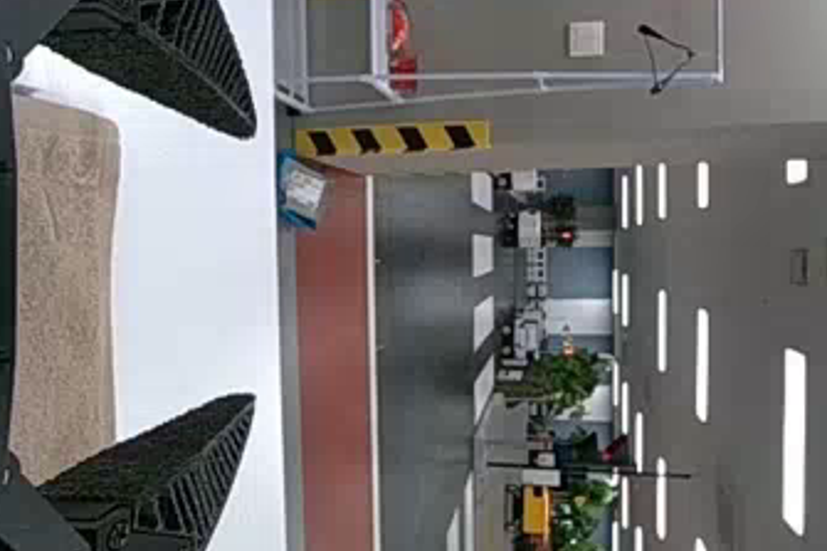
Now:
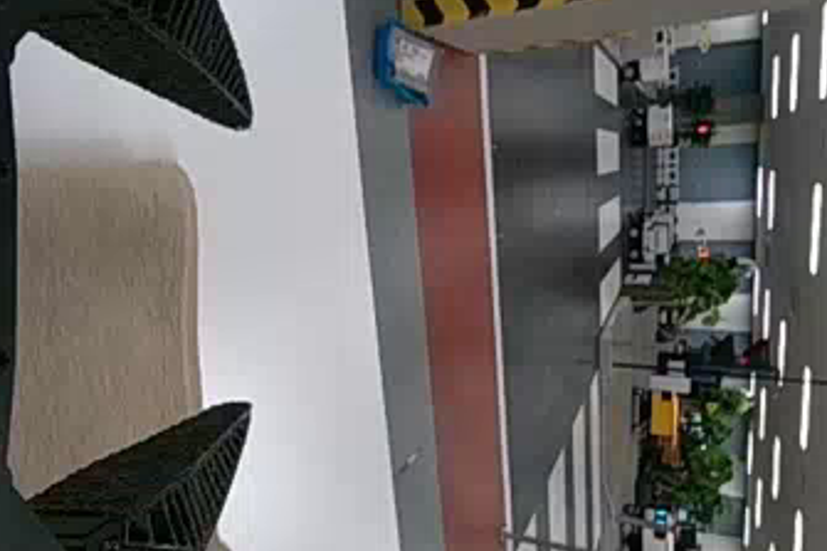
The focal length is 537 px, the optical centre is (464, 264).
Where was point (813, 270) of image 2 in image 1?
[662, 368]
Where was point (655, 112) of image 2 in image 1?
[525, 218]
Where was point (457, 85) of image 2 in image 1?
[345, 204]
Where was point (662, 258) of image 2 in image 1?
[532, 354]
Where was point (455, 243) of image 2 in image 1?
[335, 356]
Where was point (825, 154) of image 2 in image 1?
[667, 266]
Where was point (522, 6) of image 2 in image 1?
[410, 149]
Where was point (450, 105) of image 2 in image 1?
[337, 223]
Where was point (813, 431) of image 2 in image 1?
[668, 522]
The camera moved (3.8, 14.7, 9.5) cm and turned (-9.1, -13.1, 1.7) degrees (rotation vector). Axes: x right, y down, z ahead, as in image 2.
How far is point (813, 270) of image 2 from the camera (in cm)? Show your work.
Same point in image 1: (662, 368)
Lens distortion: small
With the camera's turn undone = (662, 368) rotated by (9.1, 13.1, -1.7) degrees = (814, 280)
Shift in y = 280 - 270 = 10 px
Pixels from centre = 280 - 264 = 16 px
Depth = (focal length * move down - pixels from centre * move ahead) / shift = (537 * 14.7 - 16 * 9.5) / 10 = (7893.9 - 152) / 10 = 7741.9 / 10 = 774.2 cm
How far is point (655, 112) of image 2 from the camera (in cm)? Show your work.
Same point in image 1: (525, 218)
Lens distortion: small
With the camera's turn undone = (525, 218) rotated by (9.1, 13.1, -1.7) degrees = (656, 121)
Shift in y = 121 - 112 = 9 px, too small to triangulate
Estimated depth ≈ 1011.9 cm
